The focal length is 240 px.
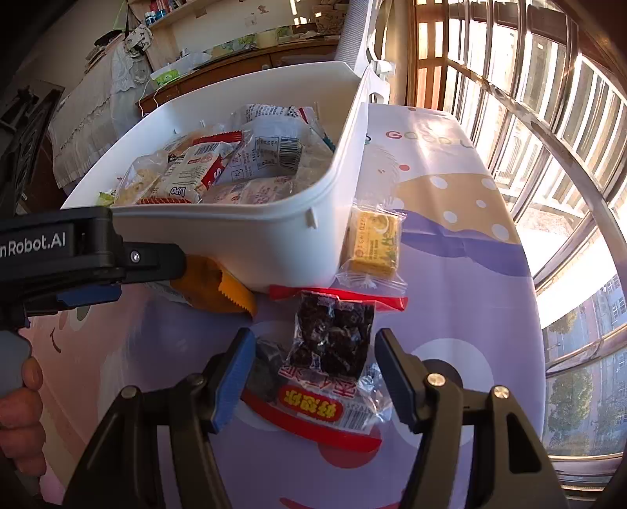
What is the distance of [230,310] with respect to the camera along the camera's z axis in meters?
0.137

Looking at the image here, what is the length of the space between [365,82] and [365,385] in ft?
0.671

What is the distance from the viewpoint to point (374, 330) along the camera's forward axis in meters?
0.132

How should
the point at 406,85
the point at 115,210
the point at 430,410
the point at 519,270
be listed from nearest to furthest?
the point at 430,410
the point at 115,210
the point at 519,270
the point at 406,85

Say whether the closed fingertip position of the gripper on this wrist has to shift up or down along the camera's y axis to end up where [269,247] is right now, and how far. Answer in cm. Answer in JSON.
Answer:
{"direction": "up", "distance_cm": 4.5}

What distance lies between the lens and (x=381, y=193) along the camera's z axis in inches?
7.40

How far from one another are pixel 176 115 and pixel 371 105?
0.303 m

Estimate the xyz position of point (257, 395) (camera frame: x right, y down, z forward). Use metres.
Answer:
(-0.031, 0.069, 0.116)

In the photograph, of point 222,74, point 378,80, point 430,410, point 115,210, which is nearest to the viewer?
point 430,410

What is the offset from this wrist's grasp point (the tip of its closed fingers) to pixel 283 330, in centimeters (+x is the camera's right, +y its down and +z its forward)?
(-2.0, 0.0, 1.1)

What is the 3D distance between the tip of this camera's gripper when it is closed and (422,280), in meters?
0.076

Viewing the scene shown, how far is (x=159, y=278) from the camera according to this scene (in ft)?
0.324

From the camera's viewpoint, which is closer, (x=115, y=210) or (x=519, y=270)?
(x=115, y=210)

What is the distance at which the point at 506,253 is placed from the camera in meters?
0.142

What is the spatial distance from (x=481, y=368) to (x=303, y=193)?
0.136m

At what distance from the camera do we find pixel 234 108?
0.260m

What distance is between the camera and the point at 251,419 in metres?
0.115

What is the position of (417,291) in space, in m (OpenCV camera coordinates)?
(0.065, 0.014, 0.140)

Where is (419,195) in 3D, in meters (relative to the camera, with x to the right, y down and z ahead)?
(0.089, -0.063, 0.182)

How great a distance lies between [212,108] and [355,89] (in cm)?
19.9

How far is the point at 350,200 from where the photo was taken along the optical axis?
0.462 feet

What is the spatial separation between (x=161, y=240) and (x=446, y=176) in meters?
0.234

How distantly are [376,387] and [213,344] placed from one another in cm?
10.3

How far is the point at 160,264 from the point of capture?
100 mm

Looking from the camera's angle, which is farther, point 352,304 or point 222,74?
point 222,74

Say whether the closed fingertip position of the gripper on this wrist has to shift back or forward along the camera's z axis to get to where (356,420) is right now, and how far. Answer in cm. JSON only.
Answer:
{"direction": "back", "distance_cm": 2.8}

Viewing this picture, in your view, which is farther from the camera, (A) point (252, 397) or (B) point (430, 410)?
(A) point (252, 397)
